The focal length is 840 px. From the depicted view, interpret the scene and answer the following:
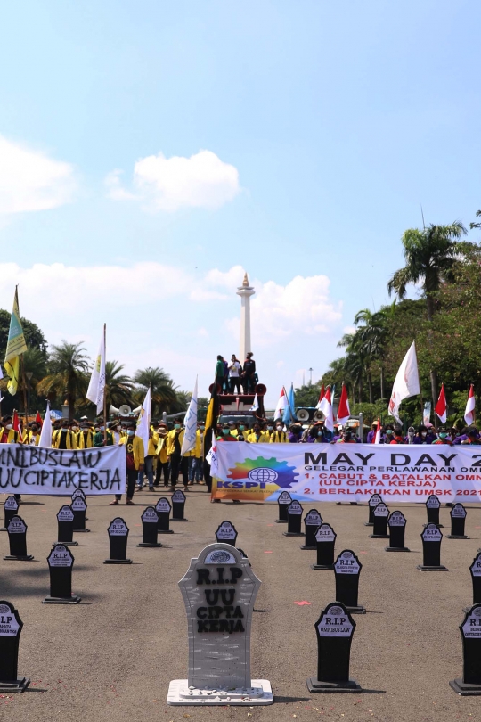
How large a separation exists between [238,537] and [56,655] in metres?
7.11

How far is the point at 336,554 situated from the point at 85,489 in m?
7.62

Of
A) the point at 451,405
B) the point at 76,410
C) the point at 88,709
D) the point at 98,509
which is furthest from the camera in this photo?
the point at 76,410

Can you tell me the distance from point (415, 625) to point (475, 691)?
2050 mm

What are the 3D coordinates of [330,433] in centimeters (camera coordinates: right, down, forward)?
(287, 230, 2673)

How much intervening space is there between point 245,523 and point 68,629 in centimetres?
830

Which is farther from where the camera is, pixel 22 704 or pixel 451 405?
pixel 451 405

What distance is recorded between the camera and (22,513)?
56.3 feet

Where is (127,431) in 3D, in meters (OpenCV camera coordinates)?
(-2.55, 1.60, 19.09)

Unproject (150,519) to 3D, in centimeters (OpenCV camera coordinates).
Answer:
(-135, 239, 1274)

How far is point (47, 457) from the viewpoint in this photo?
60.4 feet

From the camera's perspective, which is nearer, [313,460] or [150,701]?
[150,701]

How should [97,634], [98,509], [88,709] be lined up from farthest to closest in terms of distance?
1. [98,509]
2. [97,634]
3. [88,709]

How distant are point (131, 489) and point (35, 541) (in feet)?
17.6

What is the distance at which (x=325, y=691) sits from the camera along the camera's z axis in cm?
612

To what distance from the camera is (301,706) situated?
579 cm

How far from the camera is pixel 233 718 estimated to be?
18.3ft

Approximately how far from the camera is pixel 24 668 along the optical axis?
6.56m

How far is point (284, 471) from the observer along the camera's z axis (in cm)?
1895

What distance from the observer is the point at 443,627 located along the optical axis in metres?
8.06

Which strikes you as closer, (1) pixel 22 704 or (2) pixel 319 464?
(1) pixel 22 704

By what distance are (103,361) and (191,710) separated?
60.6ft

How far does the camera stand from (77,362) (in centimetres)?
5788
